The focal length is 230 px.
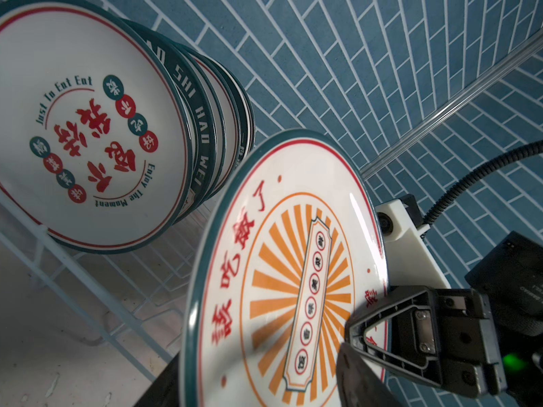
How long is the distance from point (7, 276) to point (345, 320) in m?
0.288

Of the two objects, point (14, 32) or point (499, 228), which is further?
point (499, 228)

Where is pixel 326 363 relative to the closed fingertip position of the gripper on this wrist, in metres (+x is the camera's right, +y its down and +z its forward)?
(0.036, 0.029, 0.038)

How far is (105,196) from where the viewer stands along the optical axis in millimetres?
225

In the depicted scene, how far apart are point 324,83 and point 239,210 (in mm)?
599

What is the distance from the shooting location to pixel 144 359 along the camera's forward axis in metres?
0.230

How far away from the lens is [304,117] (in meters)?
0.646

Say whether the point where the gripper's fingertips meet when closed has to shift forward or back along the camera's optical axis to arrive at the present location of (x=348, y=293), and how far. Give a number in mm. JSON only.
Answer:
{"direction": "forward", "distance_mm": 66}

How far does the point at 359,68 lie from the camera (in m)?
0.595

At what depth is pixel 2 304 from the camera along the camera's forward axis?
17.9cm

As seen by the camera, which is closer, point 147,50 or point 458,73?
point 147,50

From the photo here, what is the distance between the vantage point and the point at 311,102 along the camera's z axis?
2.025 feet

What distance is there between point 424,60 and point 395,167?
1.099ft

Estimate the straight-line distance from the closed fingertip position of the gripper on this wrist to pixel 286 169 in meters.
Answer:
0.077

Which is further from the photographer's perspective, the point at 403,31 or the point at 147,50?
the point at 403,31

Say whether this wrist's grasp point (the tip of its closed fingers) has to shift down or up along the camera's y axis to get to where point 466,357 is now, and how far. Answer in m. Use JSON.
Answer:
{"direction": "down", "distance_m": 0.034}

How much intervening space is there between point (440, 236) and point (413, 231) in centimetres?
69.4

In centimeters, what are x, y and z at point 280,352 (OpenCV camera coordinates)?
(0.4, 6.3, 9.8)

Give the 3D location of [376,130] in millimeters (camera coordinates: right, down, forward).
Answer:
(346, -222, 792)

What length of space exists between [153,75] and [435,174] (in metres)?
0.886

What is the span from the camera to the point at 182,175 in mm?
213

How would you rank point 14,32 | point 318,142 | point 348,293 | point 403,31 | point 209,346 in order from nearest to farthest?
point 209,346 → point 318,142 → point 348,293 → point 14,32 → point 403,31

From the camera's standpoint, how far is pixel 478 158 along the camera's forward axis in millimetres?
736

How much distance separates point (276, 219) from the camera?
105 millimetres

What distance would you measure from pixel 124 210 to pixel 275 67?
0.431m

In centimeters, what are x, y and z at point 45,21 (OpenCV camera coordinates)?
(-16.9, -12.7, 17.7)

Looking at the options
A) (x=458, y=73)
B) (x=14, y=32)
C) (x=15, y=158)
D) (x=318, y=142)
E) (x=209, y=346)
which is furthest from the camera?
(x=458, y=73)
